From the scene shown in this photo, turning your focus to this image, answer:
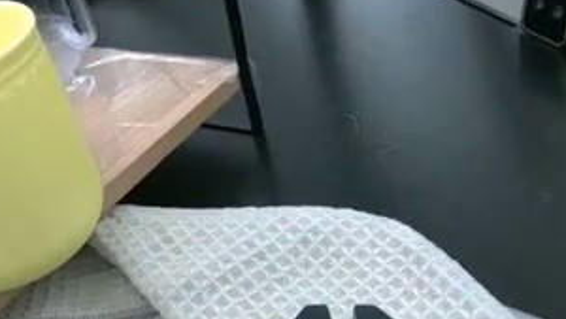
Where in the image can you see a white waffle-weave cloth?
[329,255]

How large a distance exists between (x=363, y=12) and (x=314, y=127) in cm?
17.1

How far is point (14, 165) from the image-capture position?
0.224m

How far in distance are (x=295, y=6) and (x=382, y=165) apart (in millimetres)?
254

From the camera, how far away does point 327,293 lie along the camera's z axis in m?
0.250

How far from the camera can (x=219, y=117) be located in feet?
1.349

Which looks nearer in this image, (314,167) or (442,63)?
(314,167)

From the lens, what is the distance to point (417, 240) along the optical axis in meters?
0.260

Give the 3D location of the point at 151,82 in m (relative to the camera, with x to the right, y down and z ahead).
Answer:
(-0.078, -0.045, 0.373)

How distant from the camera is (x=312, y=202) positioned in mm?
322

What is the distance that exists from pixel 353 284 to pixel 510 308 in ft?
0.211

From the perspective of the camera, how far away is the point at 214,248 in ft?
0.889

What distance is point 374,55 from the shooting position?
44.7cm

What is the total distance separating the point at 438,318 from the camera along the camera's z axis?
0.229 m

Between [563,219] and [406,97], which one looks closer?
[563,219]

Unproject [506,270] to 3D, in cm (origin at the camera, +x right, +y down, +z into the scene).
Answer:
(9.7, 4.8, 26.0)

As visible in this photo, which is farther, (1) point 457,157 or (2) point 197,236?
(1) point 457,157

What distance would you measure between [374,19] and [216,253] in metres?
0.293
